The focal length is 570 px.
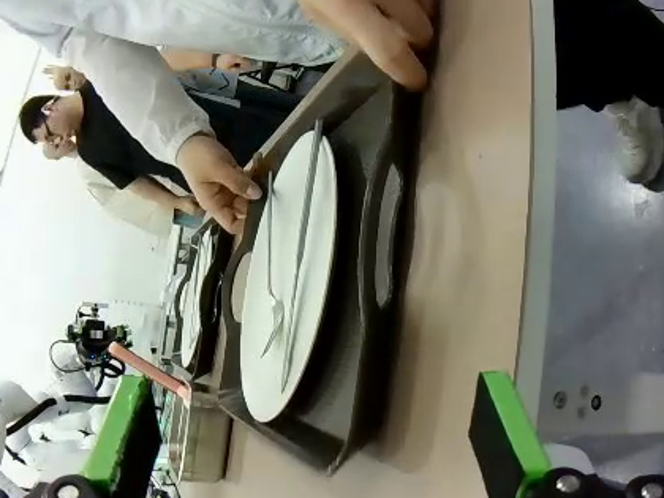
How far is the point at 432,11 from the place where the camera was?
0.36 metres

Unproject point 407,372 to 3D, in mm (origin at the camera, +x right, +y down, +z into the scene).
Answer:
(42, 70, 317)

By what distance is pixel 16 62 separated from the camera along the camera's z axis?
4.25 metres

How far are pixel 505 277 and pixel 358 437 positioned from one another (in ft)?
0.46

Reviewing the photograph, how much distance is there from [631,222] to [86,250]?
410.2cm

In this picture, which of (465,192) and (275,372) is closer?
(465,192)

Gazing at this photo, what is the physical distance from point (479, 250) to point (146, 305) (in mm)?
4520

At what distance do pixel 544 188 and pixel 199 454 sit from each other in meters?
0.56

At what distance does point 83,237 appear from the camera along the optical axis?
4.30 meters

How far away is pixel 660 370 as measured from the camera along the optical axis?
3.355ft

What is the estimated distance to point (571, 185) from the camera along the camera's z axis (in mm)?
1389

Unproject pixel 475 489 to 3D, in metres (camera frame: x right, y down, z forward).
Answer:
(0.064, 0.108, 0.237)

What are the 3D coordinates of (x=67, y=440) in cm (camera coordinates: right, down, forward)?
(-110.6, 80.6, 213.4)

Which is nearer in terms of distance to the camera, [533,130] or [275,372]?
[533,130]

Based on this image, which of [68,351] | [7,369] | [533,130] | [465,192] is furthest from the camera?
[7,369]

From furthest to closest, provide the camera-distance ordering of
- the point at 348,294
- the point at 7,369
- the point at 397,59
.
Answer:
1. the point at 7,369
2. the point at 348,294
3. the point at 397,59

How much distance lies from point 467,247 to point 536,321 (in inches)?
2.47

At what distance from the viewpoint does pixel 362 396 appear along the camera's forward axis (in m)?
0.33

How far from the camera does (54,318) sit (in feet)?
13.58

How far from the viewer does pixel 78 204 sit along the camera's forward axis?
170.04 inches

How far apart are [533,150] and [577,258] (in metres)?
1.19

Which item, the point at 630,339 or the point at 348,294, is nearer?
the point at 348,294

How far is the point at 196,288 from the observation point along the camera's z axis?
1.07m
